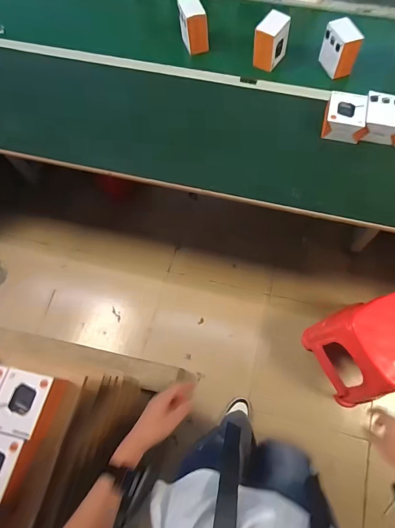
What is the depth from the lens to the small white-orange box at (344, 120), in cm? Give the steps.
Edges: (344, 92), (344, 142)
Physical size across the line of sight ≈ 13.7 cm
Size in pixels = 142 - 92 = 50 px
Focal length ≈ 320 px
Depth = focal length · physical size / size in pixels = 320 · 13.7 / 50 = 87.7 cm
